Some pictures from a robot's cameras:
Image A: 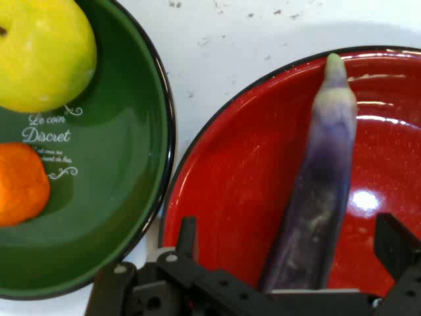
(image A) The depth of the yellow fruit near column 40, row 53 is 230 mm.
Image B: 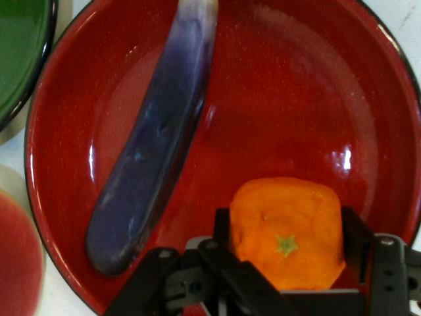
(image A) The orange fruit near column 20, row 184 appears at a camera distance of 267 mm.
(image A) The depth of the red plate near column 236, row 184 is 273 mm.
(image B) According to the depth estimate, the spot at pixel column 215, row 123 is 273 mm from the camera.
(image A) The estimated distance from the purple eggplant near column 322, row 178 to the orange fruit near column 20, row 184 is 195 mm.
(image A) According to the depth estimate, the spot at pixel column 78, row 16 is 246 mm from the camera.
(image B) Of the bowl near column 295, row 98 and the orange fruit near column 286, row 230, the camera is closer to the orange fruit.
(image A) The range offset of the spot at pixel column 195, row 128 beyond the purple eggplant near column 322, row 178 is 59 mm.
